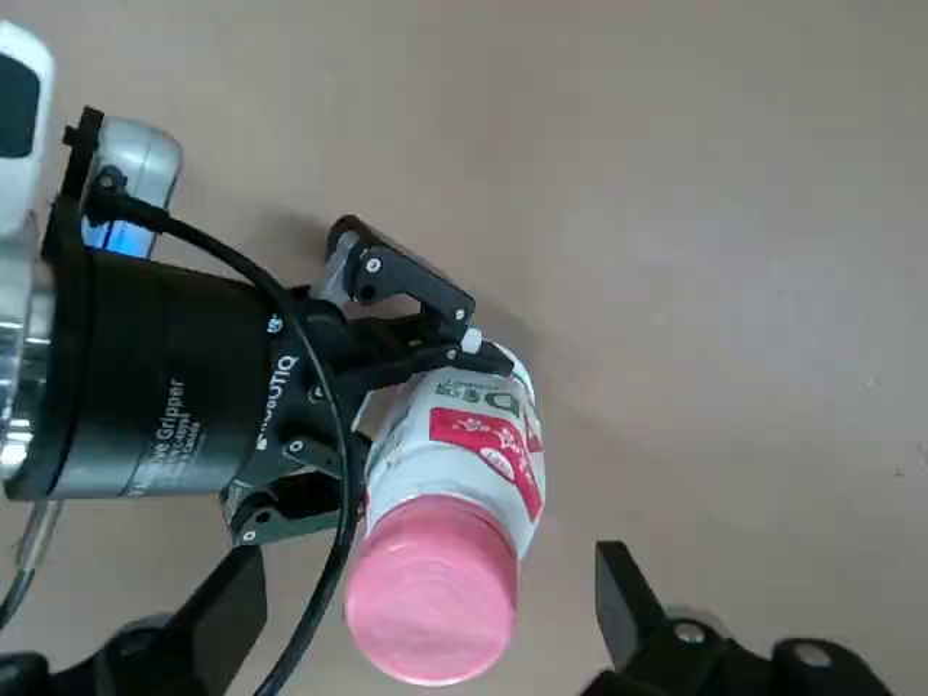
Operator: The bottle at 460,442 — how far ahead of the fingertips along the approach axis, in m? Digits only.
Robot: 0.014
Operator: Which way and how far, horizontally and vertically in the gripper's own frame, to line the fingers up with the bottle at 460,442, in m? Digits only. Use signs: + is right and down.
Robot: (0.007, -0.026)
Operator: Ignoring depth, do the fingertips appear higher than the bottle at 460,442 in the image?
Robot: no
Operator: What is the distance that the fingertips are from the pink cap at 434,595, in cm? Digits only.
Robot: 2.9
